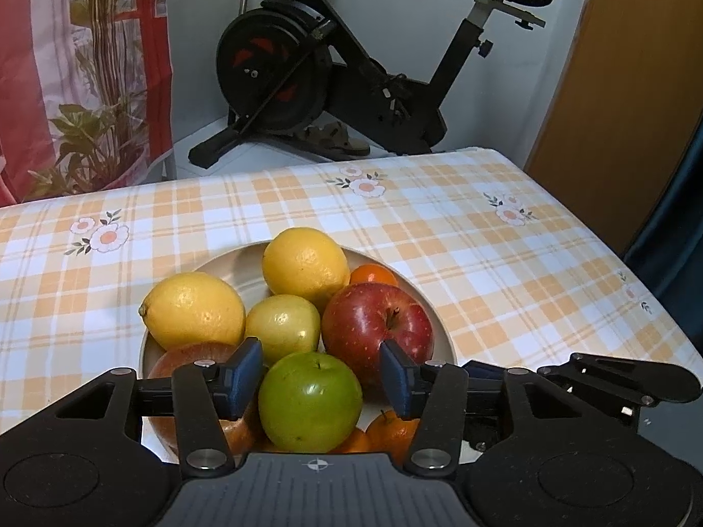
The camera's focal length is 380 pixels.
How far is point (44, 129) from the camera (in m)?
0.532
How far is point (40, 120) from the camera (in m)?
0.514
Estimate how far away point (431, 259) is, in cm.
33.0
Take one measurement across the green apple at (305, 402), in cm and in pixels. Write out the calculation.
True span ~ 4.5 cm
Edges: (258, 402), (362, 402)
Span in the image = 362 - 258 = 104 px
